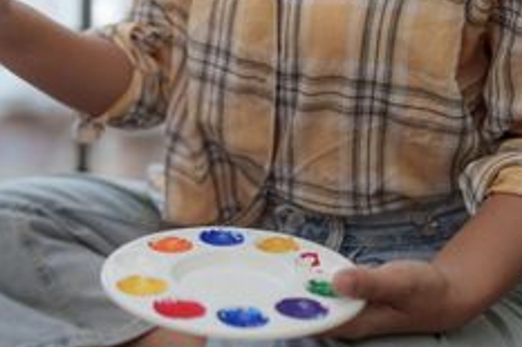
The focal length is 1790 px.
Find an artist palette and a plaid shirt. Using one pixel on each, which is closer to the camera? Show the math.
Artist palette: pixel (229, 283), depth ≈ 120.4 cm
Plaid shirt: pixel (384, 3), depth ≈ 137.2 cm
Depths: 120.4 < 137.2
Closer: artist palette
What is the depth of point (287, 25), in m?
1.414
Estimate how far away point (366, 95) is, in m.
1.387
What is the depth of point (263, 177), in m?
1.463
